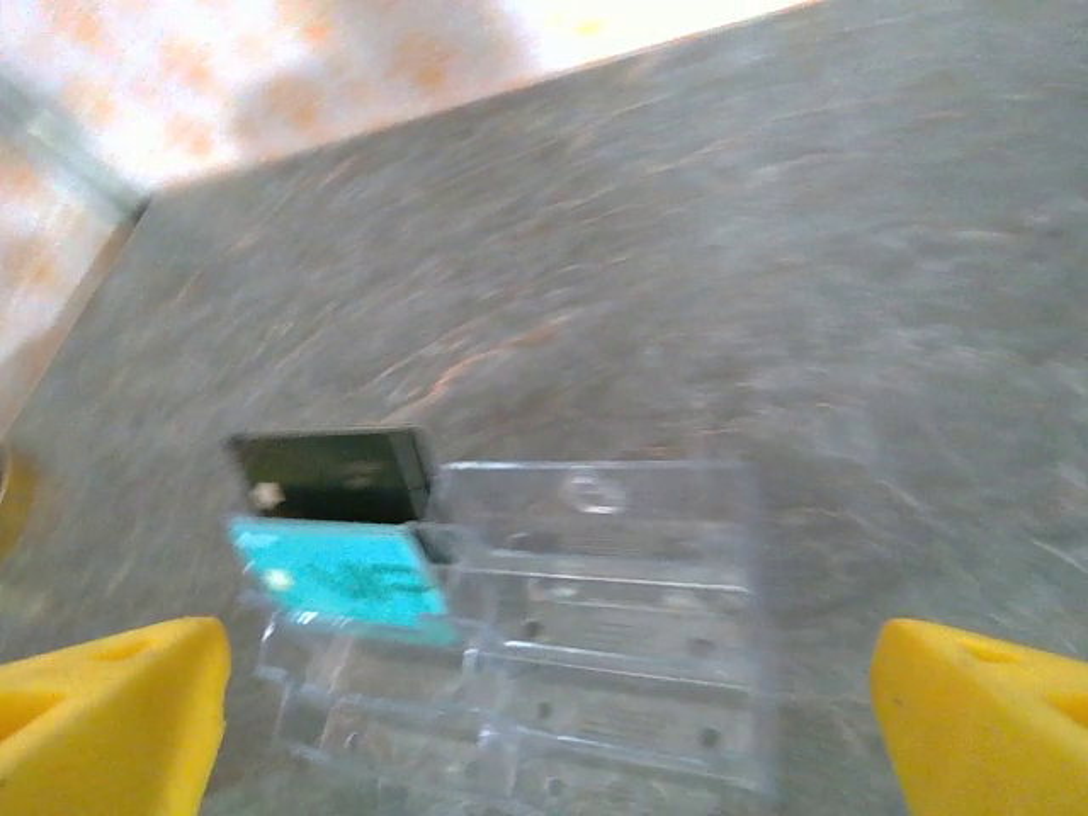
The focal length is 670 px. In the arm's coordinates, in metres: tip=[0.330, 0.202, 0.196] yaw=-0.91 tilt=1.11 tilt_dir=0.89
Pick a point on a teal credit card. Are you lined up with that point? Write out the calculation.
Teal credit card: pixel (342, 578)
Going straight down, the gripper lands at: (767, 774)
Error right in the image ≈ -0.133 m
Error up in the image ≈ 0.064 m
Image right, in the arm's axes = (cos(yaw), sin(yaw)) = (cos(-0.91), sin(-0.91)) = (0.614, -0.790)
Image up, in the arm's axes = (-sin(yaw), cos(yaw)) = (0.790, 0.614)
Move = error right · image right + error up · image up = -0.133 · (0.614, -0.790) + 0.064 · (0.790, 0.614) = (-0.031, 0.144) m
Target = tip + move = (0.330, 0.202) + (-0.031, 0.144) = (0.299, 0.346) m
Distance to move = √((-0.031)² + 0.144²) = 0.147 m
Lined up (within 0.02 m)? 0.147 ≥ 0.02, so no
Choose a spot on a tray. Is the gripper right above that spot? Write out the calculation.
Tray: pixel (594, 629)
Going straight down, the gripper lands at: (767, 774)
Error right in the image ≈ -0.060 m
Error up in the image ≈ 0.055 m
Image right, in the arm's axes = (cos(yaw), sin(yaw)) = (cos(-0.91), sin(-0.91)) = (0.614, -0.790)
Image up, in the arm's axes = (-sin(yaw), cos(yaw)) = (0.790, 0.614)
Move = error right · image right + error up · image up = -0.060 · (0.614, -0.790) + 0.055 · (0.790, 0.614) = (0.007, 0.081) m
Target = tip + move = (0.330, 0.202) + (0.007, 0.081) = (0.337, 0.283) m
Distance to move = √(0.007² + 0.081²) = 0.081 m
Lined up (within 0.02 m)? 0.081 ≥ 0.02, so no
